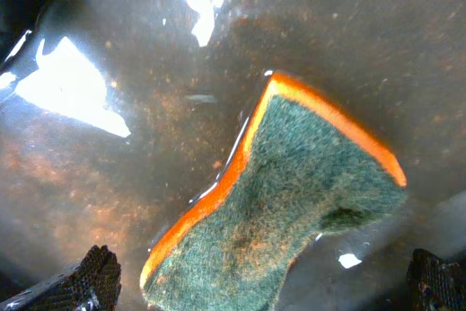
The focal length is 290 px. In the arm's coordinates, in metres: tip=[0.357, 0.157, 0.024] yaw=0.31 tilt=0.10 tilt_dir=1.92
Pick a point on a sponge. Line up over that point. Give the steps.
Sponge: pixel (313, 181)
Going straight down, the gripper lands at: (261, 224)
Offset right in the picture ~ 0.019 m
Offset up in the picture ~ 0.019 m
Picture right, in the arm's axes = (cos(yaw), sin(yaw)) = (cos(0.31), sin(0.31)) = (0.952, 0.305)
Picture up, in the arm's axes = (-sin(yaw), cos(yaw)) = (-0.305, 0.952)
Move = offset right * picture right + offset up * picture up = 0.019 * (0.952, 0.305) + 0.019 * (-0.305, 0.952) = (0.012, 0.024) m
New position = tip + move = (0.357, 0.157) + (0.012, 0.024) = (0.369, 0.181) m
Distance to move = sqrt(0.012**2 + 0.024**2) = 0.027 m
Lined up already (within 0.02 m)? 0.027 >= 0.02, so no
